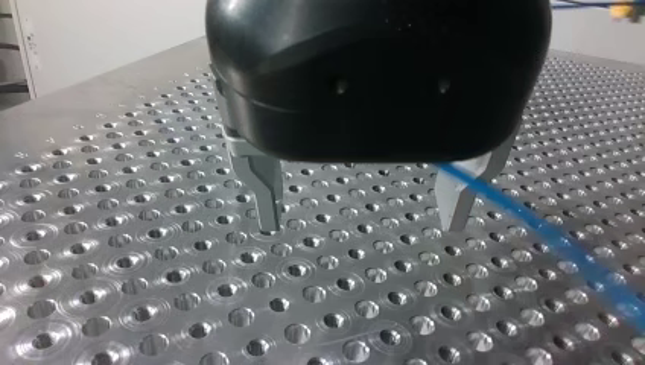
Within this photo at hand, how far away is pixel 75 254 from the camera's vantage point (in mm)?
174

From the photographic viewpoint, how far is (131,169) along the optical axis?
0.233 meters

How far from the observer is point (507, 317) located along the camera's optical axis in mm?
174

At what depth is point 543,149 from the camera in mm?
322

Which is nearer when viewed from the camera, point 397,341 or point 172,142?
point 397,341

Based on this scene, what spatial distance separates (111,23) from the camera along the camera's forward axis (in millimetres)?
1308

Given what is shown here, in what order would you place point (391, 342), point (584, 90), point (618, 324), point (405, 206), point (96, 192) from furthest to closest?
point (584, 90) > point (405, 206) > point (96, 192) > point (618, 324) > point (391, 342)

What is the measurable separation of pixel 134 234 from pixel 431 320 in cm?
12.1

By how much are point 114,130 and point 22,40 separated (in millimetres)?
1475

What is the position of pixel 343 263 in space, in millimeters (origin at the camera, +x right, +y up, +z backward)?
(6, -27, -188)

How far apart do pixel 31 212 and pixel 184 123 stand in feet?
0.367

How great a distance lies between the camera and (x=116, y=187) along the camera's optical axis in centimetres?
21.6

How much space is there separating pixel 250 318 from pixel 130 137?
6.01 inches

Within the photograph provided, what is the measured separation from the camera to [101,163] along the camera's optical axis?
23.2cm

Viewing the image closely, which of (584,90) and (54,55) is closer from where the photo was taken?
(584,90)

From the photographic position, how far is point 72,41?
1372 millimetres

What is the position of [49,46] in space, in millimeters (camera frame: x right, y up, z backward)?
(-842, 456, -1401)
